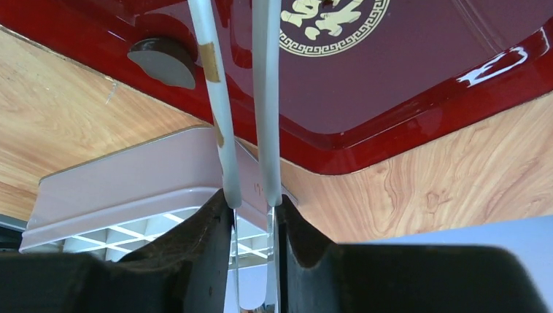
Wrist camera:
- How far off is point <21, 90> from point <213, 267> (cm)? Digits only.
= 15.3
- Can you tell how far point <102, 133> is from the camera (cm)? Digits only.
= 20.4
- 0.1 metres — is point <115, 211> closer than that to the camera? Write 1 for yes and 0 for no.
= 0
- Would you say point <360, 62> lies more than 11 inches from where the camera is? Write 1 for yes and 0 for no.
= 0
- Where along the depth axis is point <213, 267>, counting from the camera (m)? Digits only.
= 0.099
